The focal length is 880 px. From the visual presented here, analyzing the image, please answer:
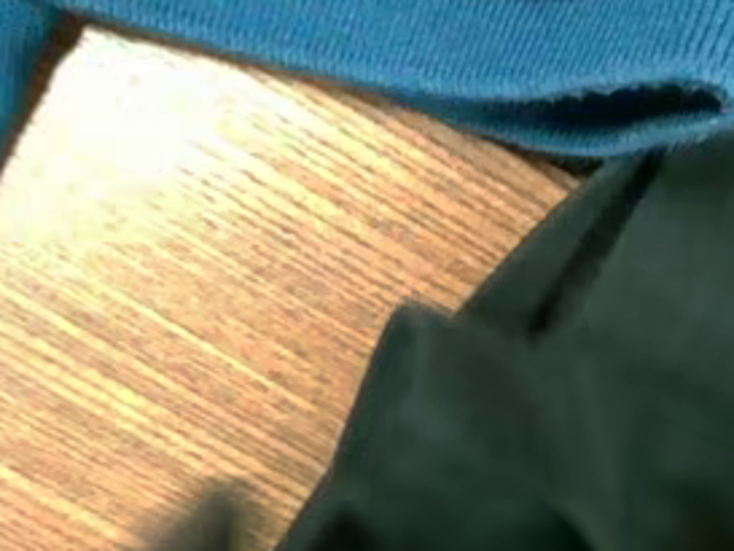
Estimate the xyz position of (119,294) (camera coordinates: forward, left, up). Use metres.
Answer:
(0.154, 0.041, -0.003)

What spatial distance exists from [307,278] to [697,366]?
0.226 feet

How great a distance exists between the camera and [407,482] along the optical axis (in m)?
0.15

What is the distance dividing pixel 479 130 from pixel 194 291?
56 mm

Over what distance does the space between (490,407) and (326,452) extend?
30 millimetres

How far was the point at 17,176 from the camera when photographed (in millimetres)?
153

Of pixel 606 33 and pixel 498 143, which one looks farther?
pixel 498 143

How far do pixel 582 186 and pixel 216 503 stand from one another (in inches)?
3.27

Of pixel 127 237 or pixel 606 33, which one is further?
pixel 127 237

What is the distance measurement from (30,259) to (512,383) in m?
0.08

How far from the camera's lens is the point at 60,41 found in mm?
150

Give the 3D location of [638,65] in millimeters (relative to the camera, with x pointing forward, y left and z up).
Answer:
(118, -38, 29)

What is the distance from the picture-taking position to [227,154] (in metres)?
0.15

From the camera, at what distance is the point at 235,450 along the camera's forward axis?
0.510 feet

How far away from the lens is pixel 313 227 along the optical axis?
151mm

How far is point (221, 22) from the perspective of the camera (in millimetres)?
138

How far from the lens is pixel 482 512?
0.15 m

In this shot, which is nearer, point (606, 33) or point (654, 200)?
point (606, 33)

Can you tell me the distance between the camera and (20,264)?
15.4 cm

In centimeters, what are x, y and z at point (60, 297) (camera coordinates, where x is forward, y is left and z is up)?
(15.4, 5.1, -0.3)
